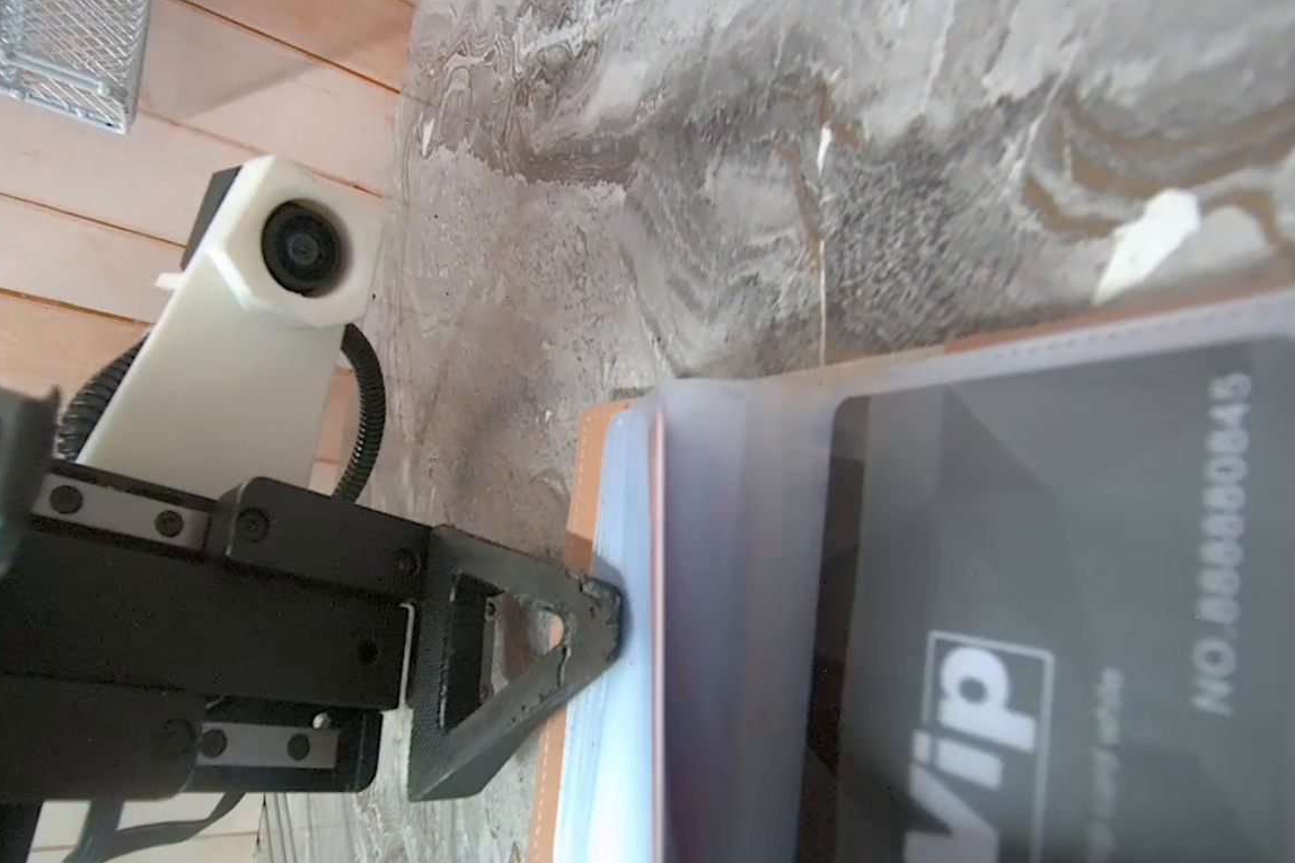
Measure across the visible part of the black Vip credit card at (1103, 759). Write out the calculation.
True span ~ 5.3 cm
Edge pixels: (810, 741), (1286, 771)
Apparent span = sqrt((1286 - 810)**2 + (771 - 741)**2) = 477 px
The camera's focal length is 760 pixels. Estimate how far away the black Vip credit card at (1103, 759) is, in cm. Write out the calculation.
Distance from the camera = focal length * true span / apparent span = 760 * 5.3 / 477 = 8.4 cm
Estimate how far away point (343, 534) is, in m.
0.19
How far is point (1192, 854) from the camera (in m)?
0.07
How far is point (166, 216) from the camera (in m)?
0.48
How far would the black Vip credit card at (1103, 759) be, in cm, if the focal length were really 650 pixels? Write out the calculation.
Distance from the camera = focal length * true span / apparent span = 650 * 5.3 / 477 = 7.2 cm
